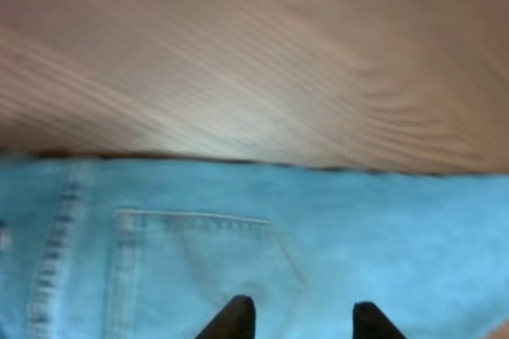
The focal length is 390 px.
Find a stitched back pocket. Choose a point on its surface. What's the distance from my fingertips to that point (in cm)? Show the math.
Where the fingertips would meet: pixel (302, 315), depth: about 9.5 cm
Stitched back pocket: pixel (195, 258), depth: about 28.9 cm
Ahead = object depth - fingertip depth = 28.9 - 9.5 = 19.4 cm
Right of the fingertips: about -8.2 cm
Down from the fingertips: about 2.7 cm
Total distance = sqrt(ahead^2 + right^2 + down^2) = sqrt(19.4^2 + (-8.2)^2 + 2.7^2) = 21.2 cm
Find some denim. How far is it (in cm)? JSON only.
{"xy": [93, 253], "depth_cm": 25.7}
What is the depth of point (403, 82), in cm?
36.5
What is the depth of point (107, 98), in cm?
25.1
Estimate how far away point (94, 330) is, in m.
0.260
